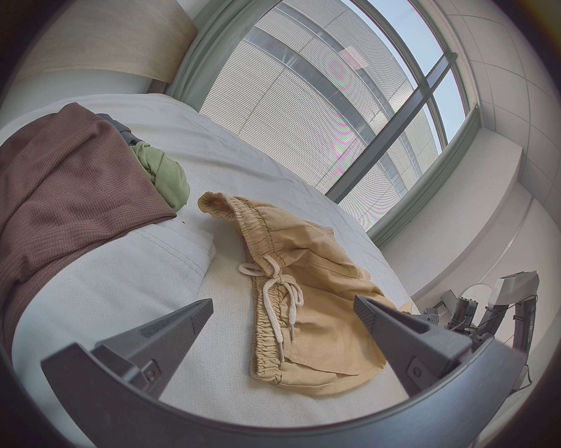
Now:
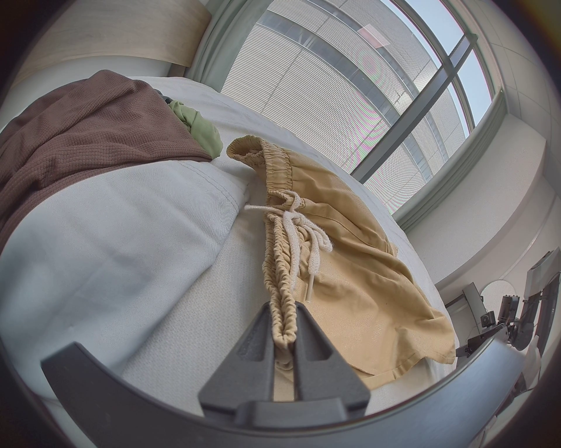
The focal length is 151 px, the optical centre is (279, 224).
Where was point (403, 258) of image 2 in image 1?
[377, 280]
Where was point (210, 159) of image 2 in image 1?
[175, 214]
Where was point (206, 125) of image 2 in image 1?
[171, 173]
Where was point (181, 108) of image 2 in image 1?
[146, 152]
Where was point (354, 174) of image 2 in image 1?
[330, 194]
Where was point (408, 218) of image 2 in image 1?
[383, 233]
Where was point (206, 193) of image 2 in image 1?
[168, 268]
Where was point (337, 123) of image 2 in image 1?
[315, 143]
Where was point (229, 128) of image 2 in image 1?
[201, 161]
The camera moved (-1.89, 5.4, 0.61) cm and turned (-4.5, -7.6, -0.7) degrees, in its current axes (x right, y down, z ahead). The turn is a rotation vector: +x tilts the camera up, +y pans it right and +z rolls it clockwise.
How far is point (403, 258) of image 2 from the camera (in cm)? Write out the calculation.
In image 1: (377, 280)
Lens distortion: too large to triangulate
Depth by eye ≈ 44.5 cm
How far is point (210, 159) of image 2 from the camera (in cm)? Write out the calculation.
In image 1: (175, 214)
Lens distortion: too large to triangulate
Depth by eye ≈ 16.4 cm
